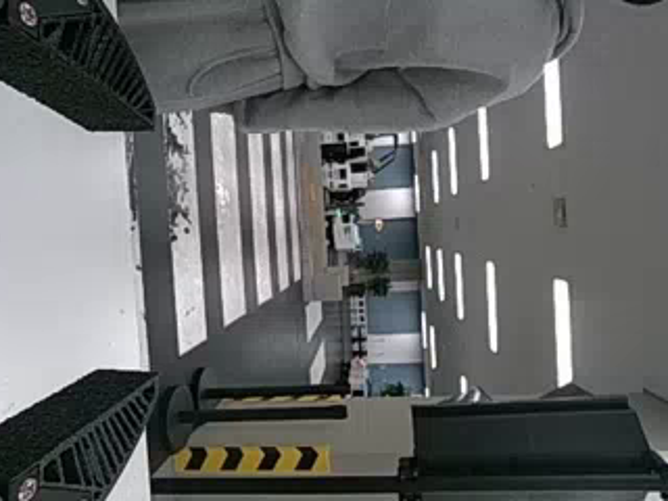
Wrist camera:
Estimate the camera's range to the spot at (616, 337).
312 cm

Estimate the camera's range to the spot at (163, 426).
219 cm

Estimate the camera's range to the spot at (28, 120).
42 cm

